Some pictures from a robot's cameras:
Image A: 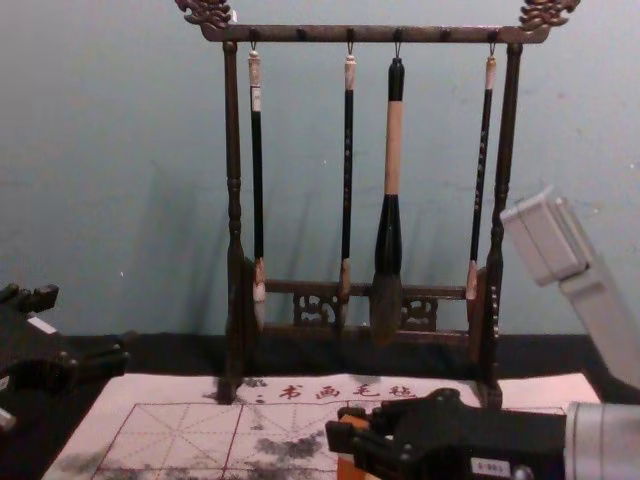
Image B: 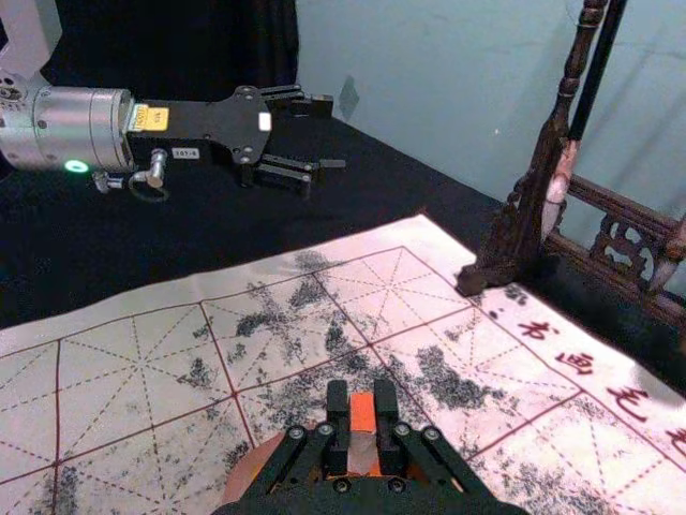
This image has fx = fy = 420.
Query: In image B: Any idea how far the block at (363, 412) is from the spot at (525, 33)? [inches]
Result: Somewhere around 16.8 in.
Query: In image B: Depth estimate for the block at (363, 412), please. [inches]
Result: Roughly 5.9 in from the viewpoint.
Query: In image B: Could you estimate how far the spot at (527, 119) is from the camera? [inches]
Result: 17.3 in or so.
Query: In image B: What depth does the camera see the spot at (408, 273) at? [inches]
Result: About 14.8 in from the camera.
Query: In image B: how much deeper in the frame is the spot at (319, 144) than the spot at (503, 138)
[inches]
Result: It's 7.5 in deeper.
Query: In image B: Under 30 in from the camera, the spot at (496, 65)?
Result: yes
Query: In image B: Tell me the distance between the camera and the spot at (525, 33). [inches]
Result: Somewhere near 16.5 in.
